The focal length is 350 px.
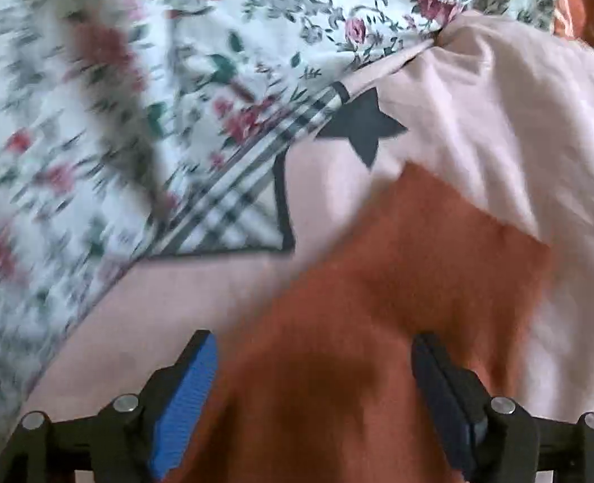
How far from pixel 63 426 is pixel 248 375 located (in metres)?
0.07

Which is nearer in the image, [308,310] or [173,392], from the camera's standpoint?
[173,392]

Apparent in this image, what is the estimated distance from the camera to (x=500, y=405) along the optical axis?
0.217 ft

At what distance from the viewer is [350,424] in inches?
3.94

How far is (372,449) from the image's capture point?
3.77 inches

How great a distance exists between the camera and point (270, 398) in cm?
10.8

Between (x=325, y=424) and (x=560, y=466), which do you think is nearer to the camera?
(x=560, y=466)

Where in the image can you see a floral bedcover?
(64, 72)

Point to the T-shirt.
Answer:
(373, 303)

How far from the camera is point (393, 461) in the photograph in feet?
0.31

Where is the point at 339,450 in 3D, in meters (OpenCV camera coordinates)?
(0.013, 0.066, 0.095)

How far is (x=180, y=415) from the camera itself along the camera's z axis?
7.7cm

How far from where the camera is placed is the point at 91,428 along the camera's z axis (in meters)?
0.06

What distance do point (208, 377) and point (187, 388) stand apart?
0.02m

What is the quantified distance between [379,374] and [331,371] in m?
0.02

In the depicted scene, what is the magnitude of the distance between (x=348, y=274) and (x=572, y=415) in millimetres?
118

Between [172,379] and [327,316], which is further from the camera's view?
[327,316]

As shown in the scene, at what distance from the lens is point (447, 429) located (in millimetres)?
71

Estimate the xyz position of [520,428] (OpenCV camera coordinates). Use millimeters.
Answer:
(49, 42, 58)
